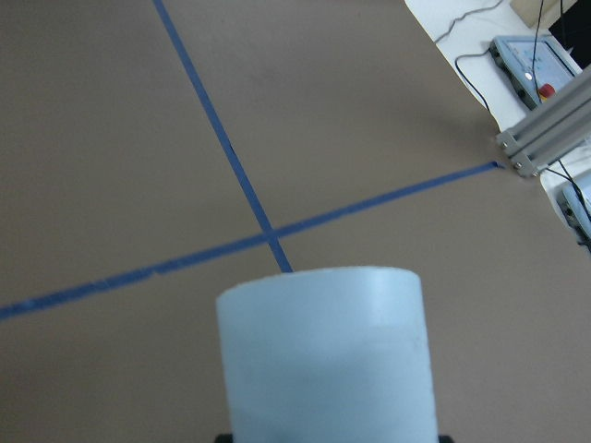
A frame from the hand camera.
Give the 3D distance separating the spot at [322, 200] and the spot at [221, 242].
Roughly 4.5 inches.
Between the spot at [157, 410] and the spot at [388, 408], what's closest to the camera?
The nearer one is the spot at [388, 408].
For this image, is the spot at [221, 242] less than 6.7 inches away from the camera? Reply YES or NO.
NO.
